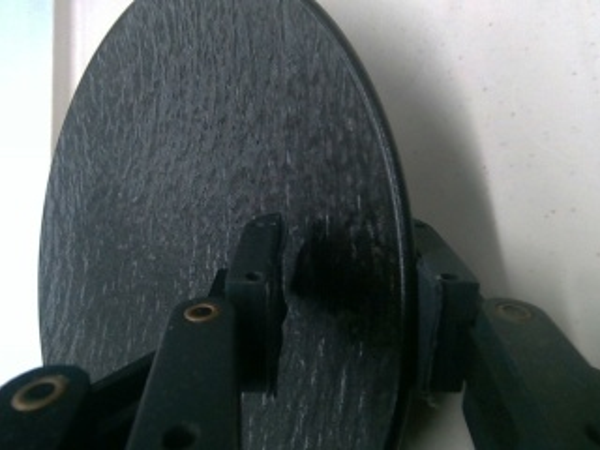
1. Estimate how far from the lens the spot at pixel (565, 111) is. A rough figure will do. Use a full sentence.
The camera sees the spot at pixel (565, 111) at a depth of 9 centimetres.
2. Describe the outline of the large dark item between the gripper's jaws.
Rounded, like an oval
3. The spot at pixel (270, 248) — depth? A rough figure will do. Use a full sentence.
The spot at pixel (270, 248) appears at a camera distance of 9 centimetres.
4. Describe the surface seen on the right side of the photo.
A pale, off-white speckled surface
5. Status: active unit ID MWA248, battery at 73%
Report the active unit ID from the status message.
The active unit ID is MWA248.
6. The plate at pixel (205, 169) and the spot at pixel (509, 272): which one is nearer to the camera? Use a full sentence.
Between the plate at pixel (205, 169) and the spot at pixel (509, 272), the one that comes first in depth is the spot at pixel (509, 272).
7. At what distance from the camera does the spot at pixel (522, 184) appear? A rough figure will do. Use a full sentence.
From the viewpoint of this photo, the spot at pixel (522, 184) is 9 centimetres away.
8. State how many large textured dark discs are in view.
Just one
